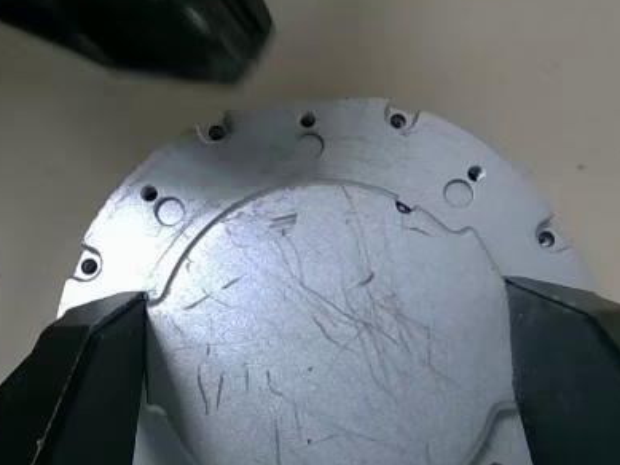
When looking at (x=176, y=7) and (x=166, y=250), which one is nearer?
(x=176, y=7)

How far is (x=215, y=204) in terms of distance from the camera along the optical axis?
103mm

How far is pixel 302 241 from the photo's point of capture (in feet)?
0.33

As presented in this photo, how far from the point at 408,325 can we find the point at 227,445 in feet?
0.11

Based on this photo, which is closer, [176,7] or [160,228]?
[176,7]

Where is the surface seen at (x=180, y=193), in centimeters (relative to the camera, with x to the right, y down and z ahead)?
(-2.1, -0.6, 10.3)

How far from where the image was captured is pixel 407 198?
0.10 metres

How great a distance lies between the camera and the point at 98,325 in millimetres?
79

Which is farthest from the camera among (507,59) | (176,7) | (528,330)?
(507,59)

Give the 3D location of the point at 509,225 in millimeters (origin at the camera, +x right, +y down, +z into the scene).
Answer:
(32, -1, 106)

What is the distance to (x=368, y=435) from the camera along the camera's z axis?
0.10 meters

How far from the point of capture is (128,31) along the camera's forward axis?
0.07 m

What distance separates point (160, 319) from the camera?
9.7 centimetres

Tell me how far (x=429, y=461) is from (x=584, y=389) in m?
0.03

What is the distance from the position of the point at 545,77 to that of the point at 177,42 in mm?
98

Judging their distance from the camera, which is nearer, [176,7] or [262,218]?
[176,7]

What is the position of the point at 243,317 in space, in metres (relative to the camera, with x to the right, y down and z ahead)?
(-0.010, 0.013, 0.097)

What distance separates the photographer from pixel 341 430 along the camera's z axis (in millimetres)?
95

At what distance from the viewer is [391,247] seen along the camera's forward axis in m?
0.10

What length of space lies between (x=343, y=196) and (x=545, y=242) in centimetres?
3.5

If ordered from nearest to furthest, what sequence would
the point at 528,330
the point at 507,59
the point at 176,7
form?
the point at 176,7 < the point at 528,330 < the point at 507,59

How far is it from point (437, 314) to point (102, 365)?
0.168 feet

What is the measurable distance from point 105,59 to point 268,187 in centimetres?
3.5
